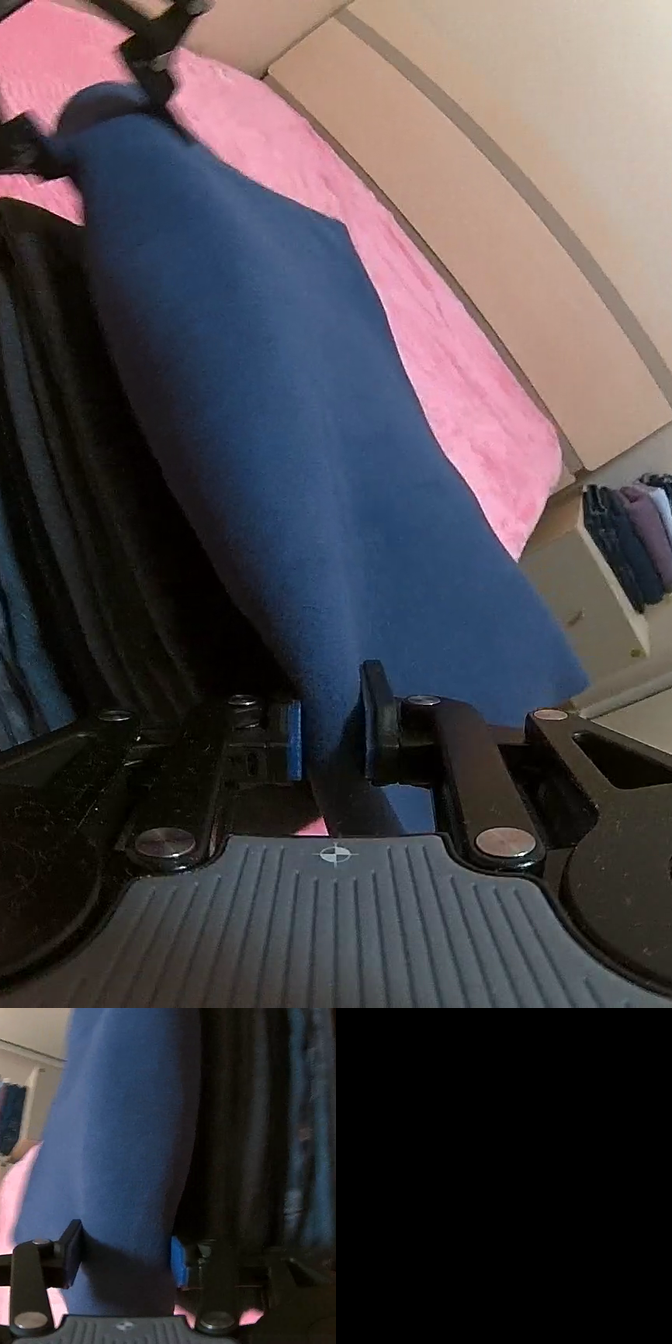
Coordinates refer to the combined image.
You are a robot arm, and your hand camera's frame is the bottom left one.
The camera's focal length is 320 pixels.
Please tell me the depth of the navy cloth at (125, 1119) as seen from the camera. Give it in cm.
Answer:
I'd estimate 13.3 cm.
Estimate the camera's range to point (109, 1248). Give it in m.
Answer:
I'd estimate 0.133 m.
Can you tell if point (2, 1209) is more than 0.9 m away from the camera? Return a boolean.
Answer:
true
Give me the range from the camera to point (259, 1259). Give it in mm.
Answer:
Depth: 98 mm.
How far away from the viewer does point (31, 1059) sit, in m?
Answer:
Around 1.836 m.
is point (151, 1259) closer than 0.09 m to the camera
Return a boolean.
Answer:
false
